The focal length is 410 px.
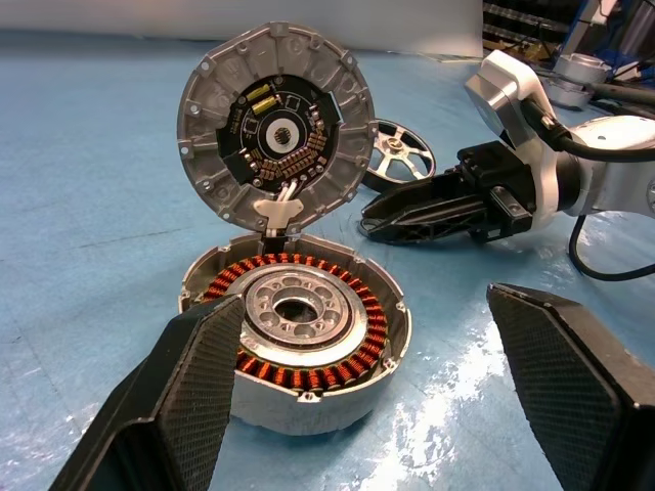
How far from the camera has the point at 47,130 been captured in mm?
270

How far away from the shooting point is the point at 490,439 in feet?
0.526

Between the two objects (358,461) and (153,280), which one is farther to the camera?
(153,280)

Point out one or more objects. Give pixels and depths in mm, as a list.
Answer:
- lid (273, 131): 170 mm

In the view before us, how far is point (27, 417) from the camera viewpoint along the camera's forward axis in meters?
0.131

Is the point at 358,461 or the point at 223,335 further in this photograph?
the point at 358,461

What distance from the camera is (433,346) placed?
0.193m

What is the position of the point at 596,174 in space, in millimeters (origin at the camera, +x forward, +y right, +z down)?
(237, 159, -45)

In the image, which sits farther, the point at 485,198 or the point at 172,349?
the point at 485,198

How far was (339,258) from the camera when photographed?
186 millimetres

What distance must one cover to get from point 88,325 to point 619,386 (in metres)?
0.174

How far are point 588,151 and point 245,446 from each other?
20.3 centimetres

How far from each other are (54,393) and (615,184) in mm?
299

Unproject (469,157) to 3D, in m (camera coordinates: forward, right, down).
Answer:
(0.255, 0.089, -0.058)

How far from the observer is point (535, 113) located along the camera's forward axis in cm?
21.6

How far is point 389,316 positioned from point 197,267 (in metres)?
0.081

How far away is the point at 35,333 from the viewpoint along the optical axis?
154mm

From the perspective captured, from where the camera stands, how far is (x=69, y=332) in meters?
0.158
